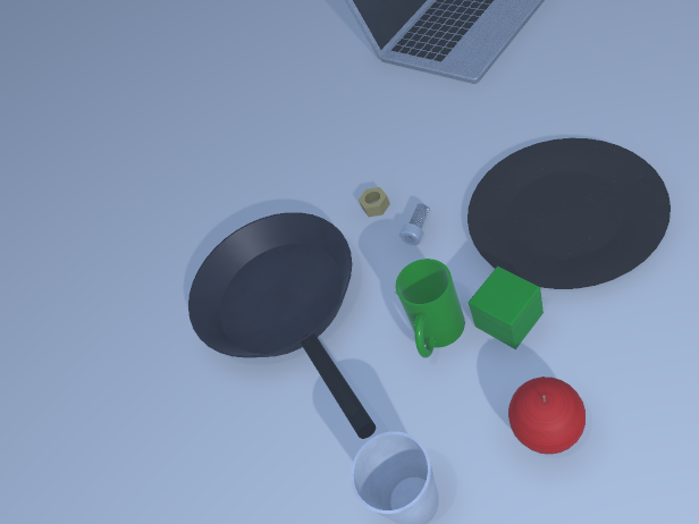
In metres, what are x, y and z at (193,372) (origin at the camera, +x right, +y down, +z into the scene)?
(-0.213, 0.152, 0.892)

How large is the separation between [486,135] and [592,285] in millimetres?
331

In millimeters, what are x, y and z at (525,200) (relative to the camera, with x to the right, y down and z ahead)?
(249, -87, 887)

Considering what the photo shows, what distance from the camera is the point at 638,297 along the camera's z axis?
2.469ft

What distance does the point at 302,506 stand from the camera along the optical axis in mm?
732

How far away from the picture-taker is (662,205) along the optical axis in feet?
2.63

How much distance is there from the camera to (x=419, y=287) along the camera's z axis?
0.80m

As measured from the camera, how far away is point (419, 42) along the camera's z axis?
1.16 m

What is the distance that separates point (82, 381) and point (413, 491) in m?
0.52

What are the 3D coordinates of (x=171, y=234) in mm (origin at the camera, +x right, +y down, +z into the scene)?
(-290, -45, 1074)

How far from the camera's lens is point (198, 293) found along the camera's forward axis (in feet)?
3.04

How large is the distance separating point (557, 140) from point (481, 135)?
0.12 m

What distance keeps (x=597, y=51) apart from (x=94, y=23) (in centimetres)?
120.4

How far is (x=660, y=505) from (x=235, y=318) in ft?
1.92

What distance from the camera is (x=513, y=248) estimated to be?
840 millimetres

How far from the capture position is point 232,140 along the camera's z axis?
117.6 centimetres

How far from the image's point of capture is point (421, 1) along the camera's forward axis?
1.21 meters

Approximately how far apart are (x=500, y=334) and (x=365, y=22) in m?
0.66
